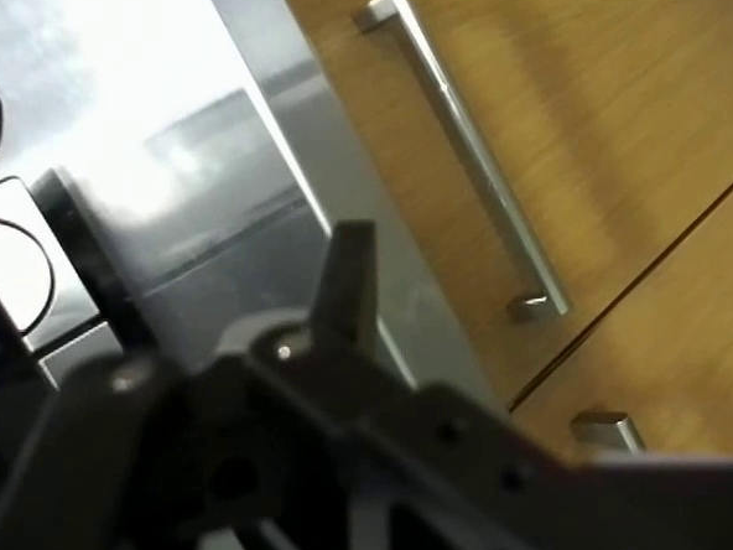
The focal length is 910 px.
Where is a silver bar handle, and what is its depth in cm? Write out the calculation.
Location: (602, 426)
Edges: (572, 432), (638, 432)
Apparent size = 638 - 572 = 66 px
Real size: about 3.2 cm
Depth = focal length * real size / apparent size = 910 * 3.2 / 66 = 44.1 cm
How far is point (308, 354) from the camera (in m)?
0.11
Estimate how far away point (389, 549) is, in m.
0.10
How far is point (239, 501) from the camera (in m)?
0.12
